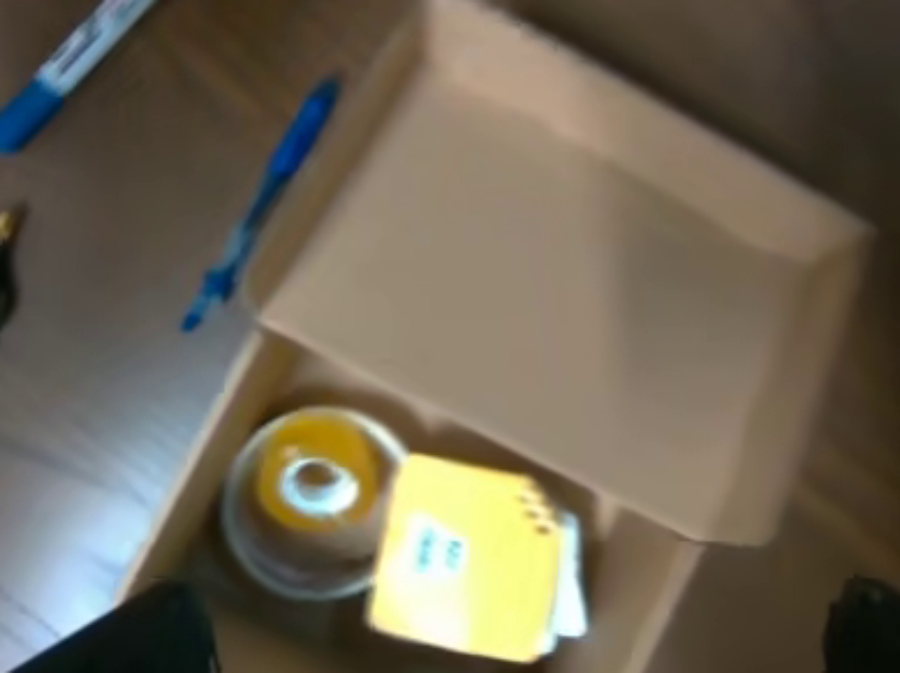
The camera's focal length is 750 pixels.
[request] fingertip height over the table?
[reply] 0.291 metres
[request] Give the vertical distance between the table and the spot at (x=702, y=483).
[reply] 0.099 metres
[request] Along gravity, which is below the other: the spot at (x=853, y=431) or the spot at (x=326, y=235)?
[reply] The spot at (x=853, y=431)
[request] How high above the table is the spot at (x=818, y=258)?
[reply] 0.088 metres
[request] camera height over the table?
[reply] 0.384 metres
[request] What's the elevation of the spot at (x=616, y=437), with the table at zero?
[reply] 0.099 metres
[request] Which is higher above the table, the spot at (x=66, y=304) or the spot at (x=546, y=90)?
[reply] The spot at (x=546, y=90)
